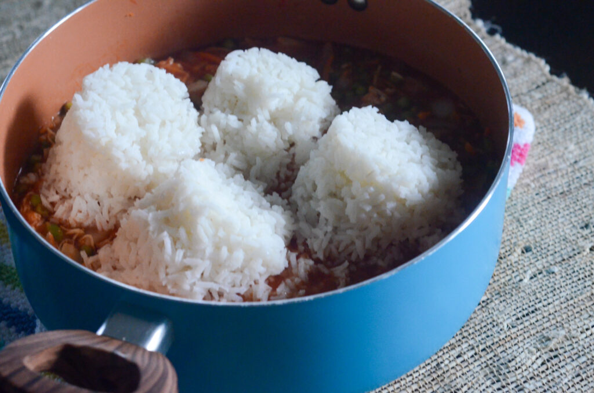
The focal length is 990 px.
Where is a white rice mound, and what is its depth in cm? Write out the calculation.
Location: (199, 237)
Opposite edges: (85, 261), (294, 228)
Size in pixels = sqrt((294 - 85)**2 + (261 - 228)**2) = 212 px
True size ~ 9.3 cm
Distance from the camera = focal length * true size / size in pixels = 990 * 9.3 / 212 = 43.4 cm
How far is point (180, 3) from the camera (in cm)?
54.9
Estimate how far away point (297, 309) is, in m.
0.382
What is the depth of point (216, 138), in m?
0.492
